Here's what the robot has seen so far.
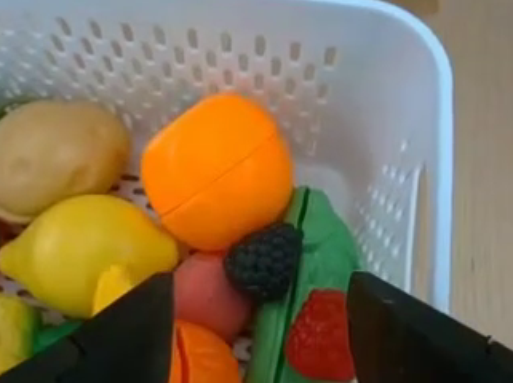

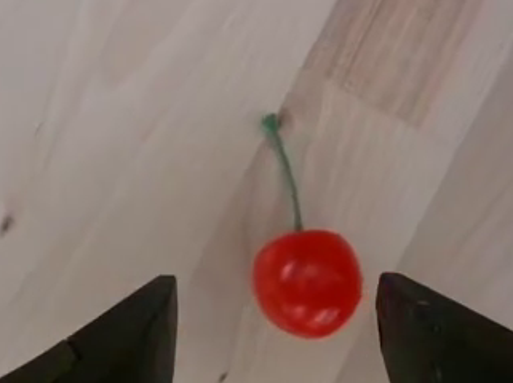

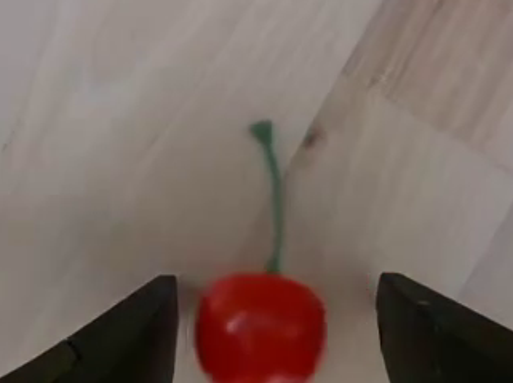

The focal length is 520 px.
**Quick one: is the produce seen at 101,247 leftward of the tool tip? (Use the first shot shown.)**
Yes

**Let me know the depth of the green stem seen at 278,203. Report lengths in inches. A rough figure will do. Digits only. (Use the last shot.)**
4

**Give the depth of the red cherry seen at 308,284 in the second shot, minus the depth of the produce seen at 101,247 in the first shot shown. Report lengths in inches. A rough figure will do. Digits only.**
-2

